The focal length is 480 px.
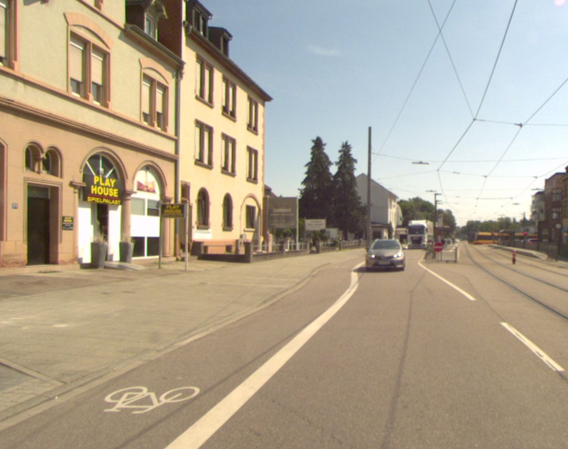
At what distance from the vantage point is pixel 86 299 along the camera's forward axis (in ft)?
40.1

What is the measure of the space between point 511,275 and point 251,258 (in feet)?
40.8

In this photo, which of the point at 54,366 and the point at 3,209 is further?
the point at 3,209

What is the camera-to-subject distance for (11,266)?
1550 centimetres

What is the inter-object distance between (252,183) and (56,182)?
55.4 ft

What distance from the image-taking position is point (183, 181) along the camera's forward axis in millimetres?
24623

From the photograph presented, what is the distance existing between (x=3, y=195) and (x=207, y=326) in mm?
8750

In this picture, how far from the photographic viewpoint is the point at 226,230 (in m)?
29.2

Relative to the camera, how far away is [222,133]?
28.8 metres

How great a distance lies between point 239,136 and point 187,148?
6.64m

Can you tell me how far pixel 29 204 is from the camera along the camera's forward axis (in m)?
16.4

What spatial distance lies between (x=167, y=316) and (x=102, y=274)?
8007mm

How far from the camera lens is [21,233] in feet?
53.6

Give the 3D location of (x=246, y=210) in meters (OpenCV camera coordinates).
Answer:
(-2.02, -0.87, 32.99)

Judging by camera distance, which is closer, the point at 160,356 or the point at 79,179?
the point at 160,356

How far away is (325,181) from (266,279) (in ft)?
184

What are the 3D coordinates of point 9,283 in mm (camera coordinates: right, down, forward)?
(-6958, 1607, 14520)

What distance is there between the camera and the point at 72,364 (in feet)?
22.8

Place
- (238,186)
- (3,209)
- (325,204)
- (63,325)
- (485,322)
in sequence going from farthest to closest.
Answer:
(325,204)
(238,186)
(3,209)
(63,325)
(485,322)

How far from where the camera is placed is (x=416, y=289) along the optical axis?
14359mm

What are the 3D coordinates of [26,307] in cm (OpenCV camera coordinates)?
(-500, 171, 1104)

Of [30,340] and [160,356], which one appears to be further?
[30,340]

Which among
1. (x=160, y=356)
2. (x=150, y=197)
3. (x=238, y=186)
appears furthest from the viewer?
(x=238, y=186)
